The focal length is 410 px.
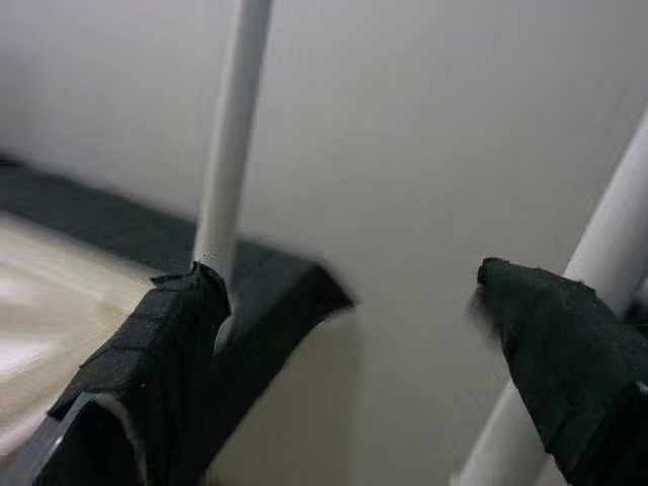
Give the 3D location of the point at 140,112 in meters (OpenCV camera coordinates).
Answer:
(-0.373, -0.260, 0.821)

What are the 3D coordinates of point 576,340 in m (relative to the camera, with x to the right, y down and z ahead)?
(0.043, 0.017, 0.071)

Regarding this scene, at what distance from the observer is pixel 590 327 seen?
70 millimetres

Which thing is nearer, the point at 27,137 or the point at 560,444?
the point at 560,444

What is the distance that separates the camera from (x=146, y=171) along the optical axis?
2.766ft

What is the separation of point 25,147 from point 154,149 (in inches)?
12.97

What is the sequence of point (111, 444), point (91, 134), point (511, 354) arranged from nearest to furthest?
point (111, 444) → point (511, 354) → point (91, 134)

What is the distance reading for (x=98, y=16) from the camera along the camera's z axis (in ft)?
2.652

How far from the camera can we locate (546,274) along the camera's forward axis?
0.285 feet

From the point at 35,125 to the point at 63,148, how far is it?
8.2 centimetres

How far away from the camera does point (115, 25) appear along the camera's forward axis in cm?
80.3

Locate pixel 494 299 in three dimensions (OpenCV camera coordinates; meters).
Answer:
(0.040, 0.013, 0.099)

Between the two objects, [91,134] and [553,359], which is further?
[91,134]

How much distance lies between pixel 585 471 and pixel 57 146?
3.476 feet

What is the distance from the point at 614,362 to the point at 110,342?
81 millimetres

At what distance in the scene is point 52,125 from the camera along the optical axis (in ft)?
2.884

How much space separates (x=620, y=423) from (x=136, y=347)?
0.249ft

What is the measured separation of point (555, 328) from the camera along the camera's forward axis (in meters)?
0.076

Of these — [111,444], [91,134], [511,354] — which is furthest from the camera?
[91,134]

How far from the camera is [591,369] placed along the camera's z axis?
2.63 inches

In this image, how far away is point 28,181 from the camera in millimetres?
813

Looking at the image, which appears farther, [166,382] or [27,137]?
[27,137]
